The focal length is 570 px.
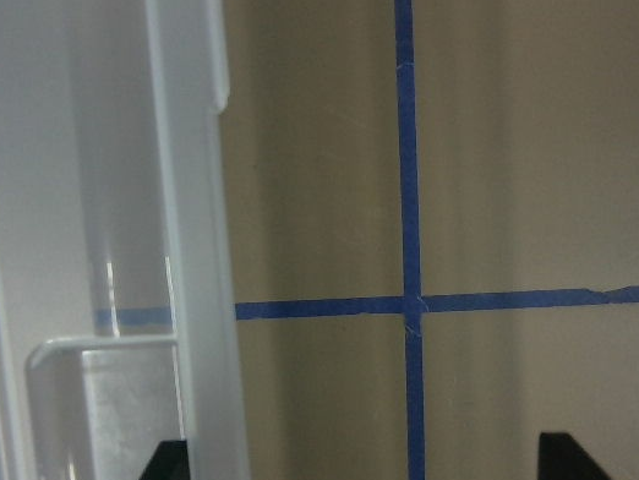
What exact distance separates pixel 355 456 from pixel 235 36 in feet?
0.825

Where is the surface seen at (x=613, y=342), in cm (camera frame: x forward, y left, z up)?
(33.4, -17.3, -6.0)

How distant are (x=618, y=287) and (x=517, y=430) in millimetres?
103

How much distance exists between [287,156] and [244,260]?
0.211 ft

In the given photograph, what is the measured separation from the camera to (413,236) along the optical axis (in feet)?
1.075

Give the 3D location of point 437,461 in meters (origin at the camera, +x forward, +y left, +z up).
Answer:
(0.337, -0.070, -0.131)

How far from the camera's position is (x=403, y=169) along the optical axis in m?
0.325

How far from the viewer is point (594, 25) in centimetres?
32.1

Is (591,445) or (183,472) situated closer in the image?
(183,472)

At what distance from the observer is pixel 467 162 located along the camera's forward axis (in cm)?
32.5

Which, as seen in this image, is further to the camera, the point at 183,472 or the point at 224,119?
the point at 224,119

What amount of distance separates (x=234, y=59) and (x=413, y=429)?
23.7 centimetres

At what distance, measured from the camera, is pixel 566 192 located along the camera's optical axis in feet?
1.074

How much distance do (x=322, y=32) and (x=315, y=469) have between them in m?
0.252

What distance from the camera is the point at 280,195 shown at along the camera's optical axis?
324 mm

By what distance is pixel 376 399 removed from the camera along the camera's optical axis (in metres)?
0.334

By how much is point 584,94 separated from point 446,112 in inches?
3.13

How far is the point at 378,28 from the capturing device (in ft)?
1.045

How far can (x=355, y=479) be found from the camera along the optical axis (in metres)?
0.337

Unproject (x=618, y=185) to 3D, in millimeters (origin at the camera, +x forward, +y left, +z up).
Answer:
(328, -172, 31)

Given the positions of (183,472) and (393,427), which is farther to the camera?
(393,427)
